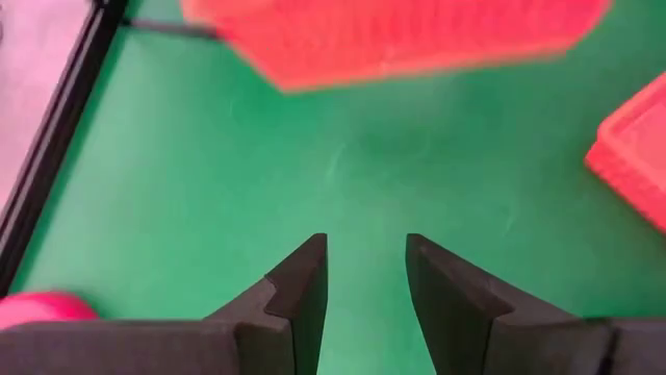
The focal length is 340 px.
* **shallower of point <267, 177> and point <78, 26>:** point <267, 177>
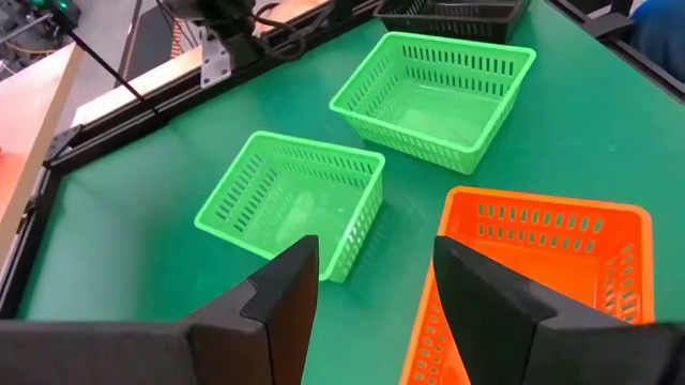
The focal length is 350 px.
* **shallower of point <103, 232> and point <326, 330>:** point <326, 330>
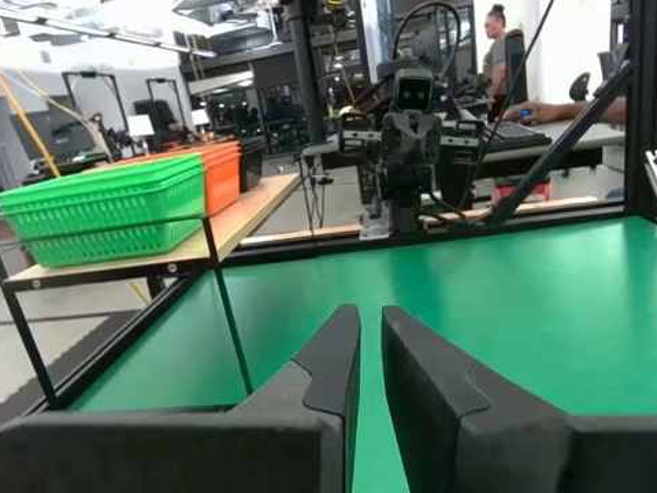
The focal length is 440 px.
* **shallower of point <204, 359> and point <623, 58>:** point <204, 359>
